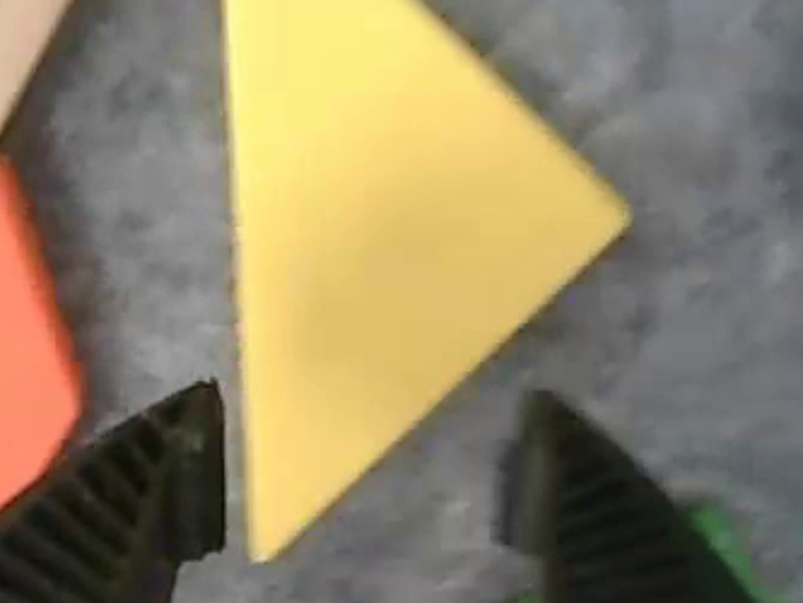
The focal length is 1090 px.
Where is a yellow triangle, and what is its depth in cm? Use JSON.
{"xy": [413, 211], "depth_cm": 13.6}
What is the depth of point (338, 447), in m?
0.146
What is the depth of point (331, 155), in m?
0.134
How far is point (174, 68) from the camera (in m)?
0.139
